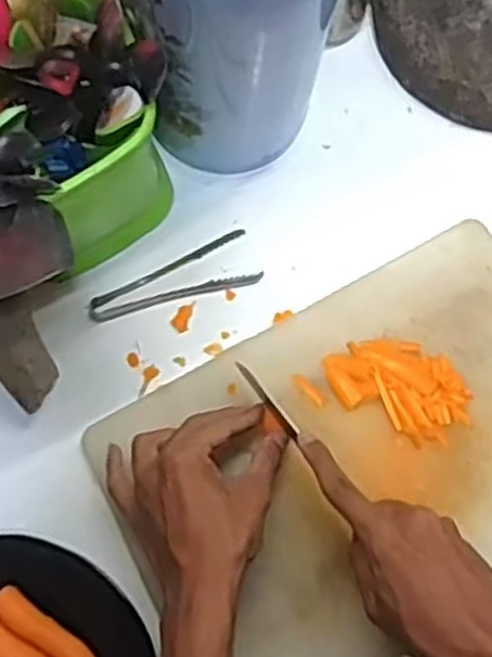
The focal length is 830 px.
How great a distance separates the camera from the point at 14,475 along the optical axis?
0.637 meters

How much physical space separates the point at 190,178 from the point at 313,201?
4.06 inches

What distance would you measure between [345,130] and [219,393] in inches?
9.58

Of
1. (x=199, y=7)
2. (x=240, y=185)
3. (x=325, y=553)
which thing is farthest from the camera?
(x=240, y=185)

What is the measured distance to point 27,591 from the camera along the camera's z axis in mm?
589

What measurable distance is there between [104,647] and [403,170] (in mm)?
419

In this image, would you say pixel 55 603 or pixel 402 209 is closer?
pixel 55 603

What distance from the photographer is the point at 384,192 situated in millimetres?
680

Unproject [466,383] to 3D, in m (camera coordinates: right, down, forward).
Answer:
(0.161, 0.039, 0.617)

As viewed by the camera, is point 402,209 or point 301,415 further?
point 402,209

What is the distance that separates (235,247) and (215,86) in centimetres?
13.7

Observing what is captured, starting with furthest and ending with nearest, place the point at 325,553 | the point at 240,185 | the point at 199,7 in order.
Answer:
the point at 240,185 > the point at 325,553 > the point at 199,7

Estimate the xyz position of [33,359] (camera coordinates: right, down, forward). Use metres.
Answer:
(-0.153, 0.021, 0.612)

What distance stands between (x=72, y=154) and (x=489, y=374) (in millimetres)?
338

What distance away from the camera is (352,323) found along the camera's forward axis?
2.088 ft

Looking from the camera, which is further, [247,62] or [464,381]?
[464,381]

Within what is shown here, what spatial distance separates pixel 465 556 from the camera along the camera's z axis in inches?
20.11

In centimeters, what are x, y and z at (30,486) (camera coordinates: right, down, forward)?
(-15.8, 11.4, 63.5)

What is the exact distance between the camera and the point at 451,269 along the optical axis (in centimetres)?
63.9

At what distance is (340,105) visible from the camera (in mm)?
684

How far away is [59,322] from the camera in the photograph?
653 mm

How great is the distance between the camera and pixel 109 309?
65.2 cm

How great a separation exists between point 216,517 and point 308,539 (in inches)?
3.95
